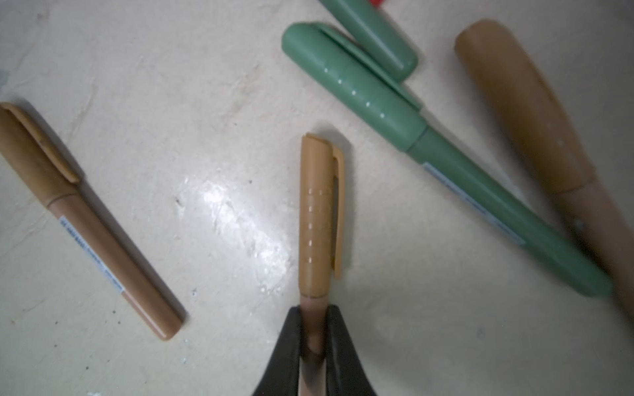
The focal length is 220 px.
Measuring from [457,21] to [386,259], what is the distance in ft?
0.284

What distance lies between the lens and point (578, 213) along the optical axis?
0.239 feet

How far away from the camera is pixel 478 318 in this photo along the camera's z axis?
90mm

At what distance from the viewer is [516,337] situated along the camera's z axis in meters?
0.088

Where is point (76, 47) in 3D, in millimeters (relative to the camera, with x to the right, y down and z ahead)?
(-111, -65, 105)

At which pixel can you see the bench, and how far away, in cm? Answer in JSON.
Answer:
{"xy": [172, 103], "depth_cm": 10.0}

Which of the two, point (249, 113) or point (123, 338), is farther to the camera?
point (123, 338)

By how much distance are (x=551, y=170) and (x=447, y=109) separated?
0.120 feet

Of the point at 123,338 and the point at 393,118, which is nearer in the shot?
the point at 393,118

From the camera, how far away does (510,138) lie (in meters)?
0.077

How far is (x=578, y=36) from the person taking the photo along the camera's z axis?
2.94 inches

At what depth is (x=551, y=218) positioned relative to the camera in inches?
3.20

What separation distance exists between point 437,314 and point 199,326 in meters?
0.111

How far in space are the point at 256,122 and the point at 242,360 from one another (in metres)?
0.107

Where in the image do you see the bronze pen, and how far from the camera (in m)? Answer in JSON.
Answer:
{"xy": [312, 304], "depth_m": 0.085}

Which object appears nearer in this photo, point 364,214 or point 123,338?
point 364,214

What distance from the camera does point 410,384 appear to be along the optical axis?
9.7cm

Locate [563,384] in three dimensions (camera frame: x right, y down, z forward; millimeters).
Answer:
(98, 69, 88)

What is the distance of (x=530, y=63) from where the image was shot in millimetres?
69

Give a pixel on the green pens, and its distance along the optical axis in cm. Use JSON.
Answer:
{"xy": [481, 192], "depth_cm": 7.6}
